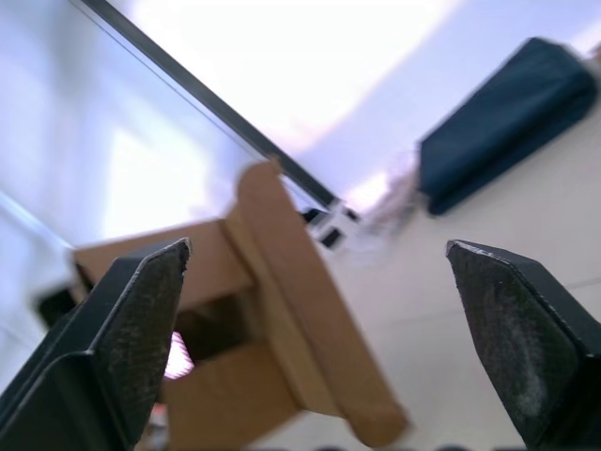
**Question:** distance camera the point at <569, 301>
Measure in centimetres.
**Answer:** 6.5 cm

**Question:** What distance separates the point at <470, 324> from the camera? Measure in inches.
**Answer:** 3.7 in

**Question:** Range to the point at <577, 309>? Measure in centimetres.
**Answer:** 6.4 cm

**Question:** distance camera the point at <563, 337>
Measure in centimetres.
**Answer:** 6.1 cm

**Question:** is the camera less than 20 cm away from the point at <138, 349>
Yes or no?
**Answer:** yes

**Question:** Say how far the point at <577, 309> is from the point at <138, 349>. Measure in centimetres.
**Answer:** 8.0 cm

